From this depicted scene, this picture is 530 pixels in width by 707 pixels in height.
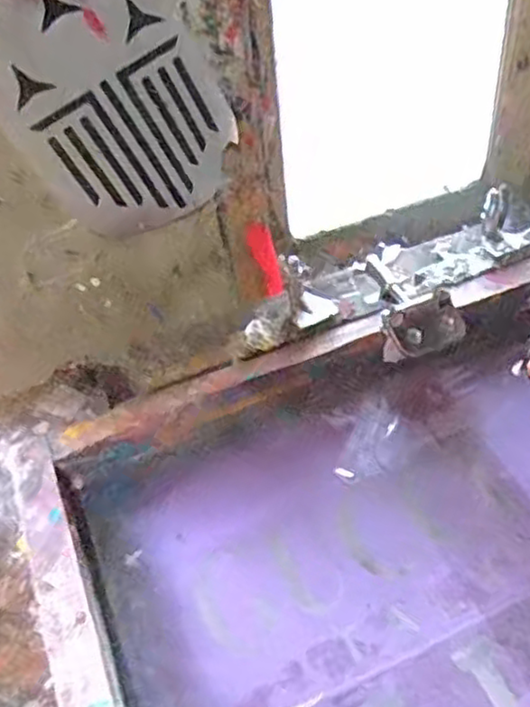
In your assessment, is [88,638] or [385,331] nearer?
[88,638]

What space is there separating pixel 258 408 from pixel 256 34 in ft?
1.023

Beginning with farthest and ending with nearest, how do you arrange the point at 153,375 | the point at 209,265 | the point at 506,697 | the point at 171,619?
the point at 209,265 → the point at 153,375 → the point at 171,619 → the point at 506,697

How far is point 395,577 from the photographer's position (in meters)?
0.485

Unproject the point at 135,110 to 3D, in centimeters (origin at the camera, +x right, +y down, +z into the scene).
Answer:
(-10.4, -19.5, 56.8)

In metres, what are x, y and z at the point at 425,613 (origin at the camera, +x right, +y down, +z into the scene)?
(0.106, 0.171, 0.465)

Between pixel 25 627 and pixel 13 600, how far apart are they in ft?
0.072

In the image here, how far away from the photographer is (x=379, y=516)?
51.7cm

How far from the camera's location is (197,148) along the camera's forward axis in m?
0.611

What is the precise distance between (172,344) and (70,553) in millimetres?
233

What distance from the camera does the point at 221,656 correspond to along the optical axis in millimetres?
458

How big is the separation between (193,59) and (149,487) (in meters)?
0.337

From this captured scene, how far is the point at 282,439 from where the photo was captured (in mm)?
557

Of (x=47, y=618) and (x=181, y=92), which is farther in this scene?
(x=181, y=92)

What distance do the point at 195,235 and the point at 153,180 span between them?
0.079 metres

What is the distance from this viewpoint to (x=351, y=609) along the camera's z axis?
0.472 meters

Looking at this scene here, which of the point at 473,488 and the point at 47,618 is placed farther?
the point at 473,488

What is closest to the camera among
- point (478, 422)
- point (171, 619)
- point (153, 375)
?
point (171, 619)

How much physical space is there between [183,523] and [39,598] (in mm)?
111

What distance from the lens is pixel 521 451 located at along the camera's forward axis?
54.4 cm

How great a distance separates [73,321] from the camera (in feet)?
2.259

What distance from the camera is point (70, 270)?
0.656m

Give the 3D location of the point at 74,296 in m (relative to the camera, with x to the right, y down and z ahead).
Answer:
(-0.179, -0.054, 0.673)
